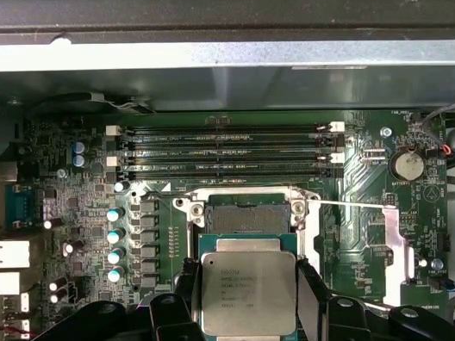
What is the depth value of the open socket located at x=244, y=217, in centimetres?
It's roughly 23.8 centimetres from the lens.
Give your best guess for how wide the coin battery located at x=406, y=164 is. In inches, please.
My estimate is 0.9 inches.
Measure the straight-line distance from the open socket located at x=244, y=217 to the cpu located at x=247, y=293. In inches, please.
roughly 3.5 inches
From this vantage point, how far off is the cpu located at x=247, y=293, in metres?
0.150 metres or so.
